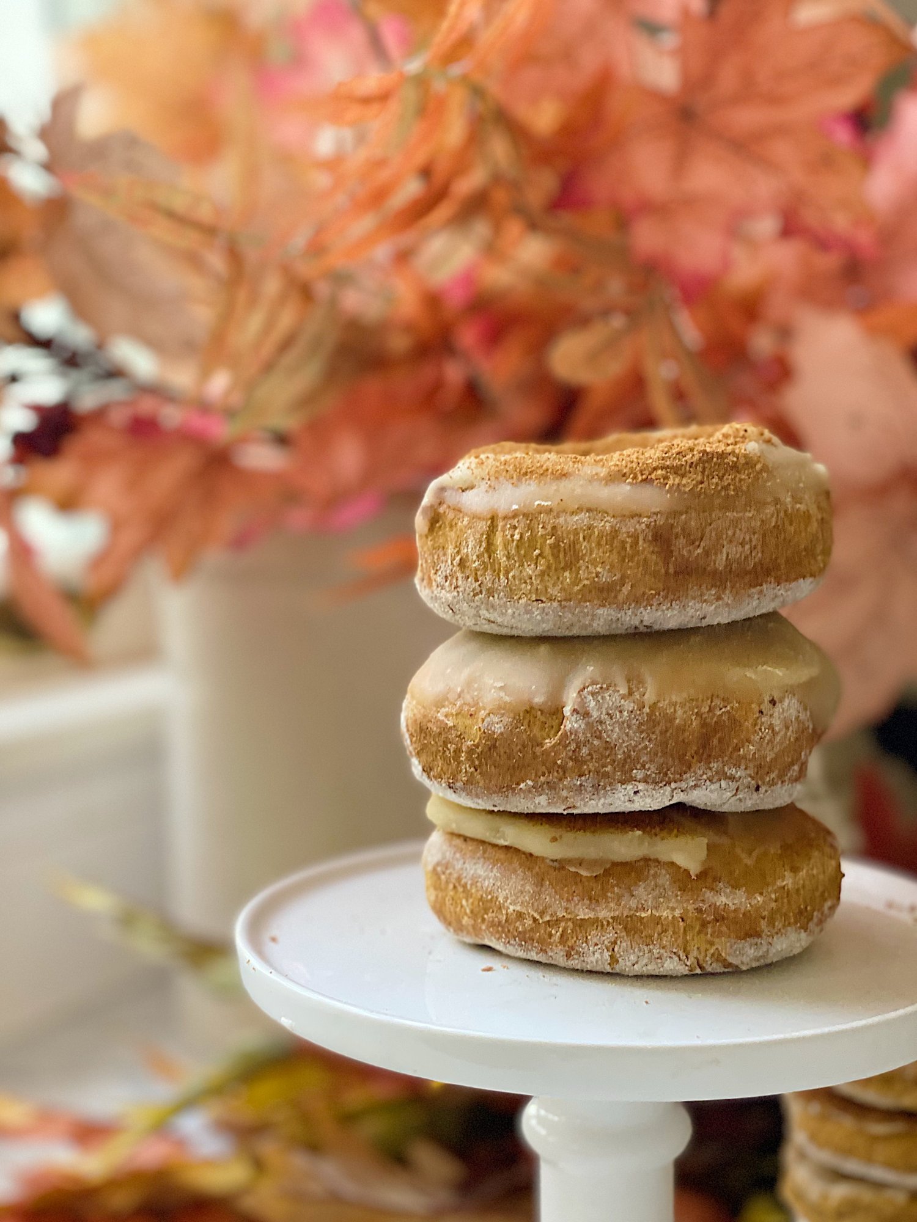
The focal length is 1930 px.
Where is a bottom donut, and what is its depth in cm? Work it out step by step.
Pixel: (632, 886)
Edges: (427, 878), (837, 893)
Apparent size = sqrt((837 - 427)^2 + (893 - 878)^2) = 410 px
Actual size: about 8.1 cm
Distance = focal length * actual size / apparent size = 1930 * 8.1 / 410 = 38.1 cm
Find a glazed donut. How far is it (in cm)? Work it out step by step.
Pixel: (622, 720)
Edges: (402, 727), (835, 705)
Apparent size = sqrt((835 - 402)^2 + (727 - 705)^2) = 434 px
Actual size: about 8.4 cm
Distance = focal length * actual size / apparent size = 1930 * 8.4 / 434 = 37.4 cm
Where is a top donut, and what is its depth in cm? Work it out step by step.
Pixel: (622, 534)
Edges: (420, 548), (828, 515)
Apparent size = sqrt((828 - 420)^2 + (548 - 515)^2) = 409 px
Actual size: about 7.8 cm
Distance = focal length * actual size / apparent size = 1930 * 7.8 / 409 = 36.8 cm
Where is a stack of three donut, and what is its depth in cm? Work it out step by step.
Pixel: (633, 709)
Edges: (623, 435), (628, 973)
Apparent size = sqrt((628 - 623)^2 + (973 - 435)^2) = 538 px
Actual size: about 10.5 cm
Distance = focal length * actual size / apparent size = 1930 * 10.5 / 538 = 37.7 cm
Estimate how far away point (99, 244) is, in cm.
49.9
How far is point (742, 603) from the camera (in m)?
0.373
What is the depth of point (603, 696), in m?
0.369
